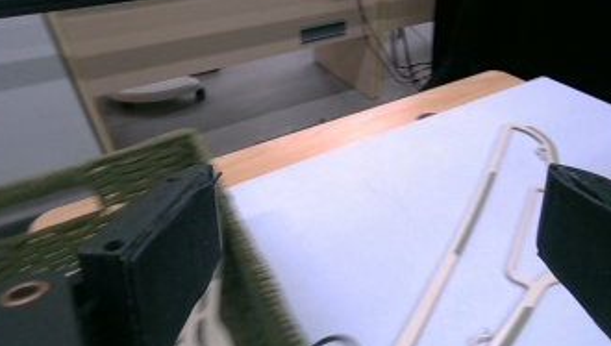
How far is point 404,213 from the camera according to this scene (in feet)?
1.41

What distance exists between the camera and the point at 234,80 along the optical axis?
6.970 feet

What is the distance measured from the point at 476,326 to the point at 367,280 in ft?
0.33

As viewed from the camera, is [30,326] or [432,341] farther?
[432,341]

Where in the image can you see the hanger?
[454, 256]

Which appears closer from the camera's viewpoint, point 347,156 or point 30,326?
point 30,326

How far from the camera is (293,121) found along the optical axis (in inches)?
69.48

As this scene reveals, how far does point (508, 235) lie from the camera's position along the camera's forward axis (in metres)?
0.40

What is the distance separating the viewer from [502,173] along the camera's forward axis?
475 mm

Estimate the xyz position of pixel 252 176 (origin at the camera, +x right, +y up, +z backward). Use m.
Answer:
(-0.067, -0.004, -0.530)

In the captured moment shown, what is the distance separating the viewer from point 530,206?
0.42 m

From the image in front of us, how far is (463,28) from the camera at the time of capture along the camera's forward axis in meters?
1.40

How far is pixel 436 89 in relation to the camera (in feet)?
2.28

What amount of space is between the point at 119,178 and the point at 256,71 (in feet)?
6.38

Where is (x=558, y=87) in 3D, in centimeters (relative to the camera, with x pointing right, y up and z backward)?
(42.7, 14.4, -63.9)

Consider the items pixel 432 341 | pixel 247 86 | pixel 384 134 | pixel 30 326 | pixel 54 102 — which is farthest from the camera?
pixel 247 86

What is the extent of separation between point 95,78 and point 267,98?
2.566ft

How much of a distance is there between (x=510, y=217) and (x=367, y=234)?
156 millimetres
